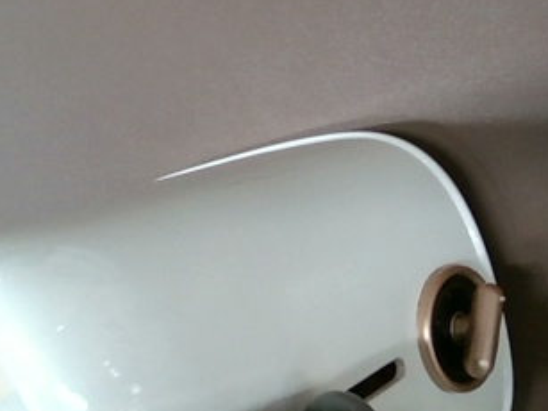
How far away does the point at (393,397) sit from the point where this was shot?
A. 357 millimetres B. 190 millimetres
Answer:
B.
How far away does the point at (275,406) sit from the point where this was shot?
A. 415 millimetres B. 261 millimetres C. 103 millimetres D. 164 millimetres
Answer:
D.
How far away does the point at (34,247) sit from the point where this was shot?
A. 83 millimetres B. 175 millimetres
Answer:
B.
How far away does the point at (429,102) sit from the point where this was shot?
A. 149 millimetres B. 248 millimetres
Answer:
B.
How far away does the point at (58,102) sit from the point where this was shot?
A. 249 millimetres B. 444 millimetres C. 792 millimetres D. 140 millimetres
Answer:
B.
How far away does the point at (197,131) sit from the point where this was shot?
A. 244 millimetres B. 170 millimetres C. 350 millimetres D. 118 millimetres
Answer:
C.
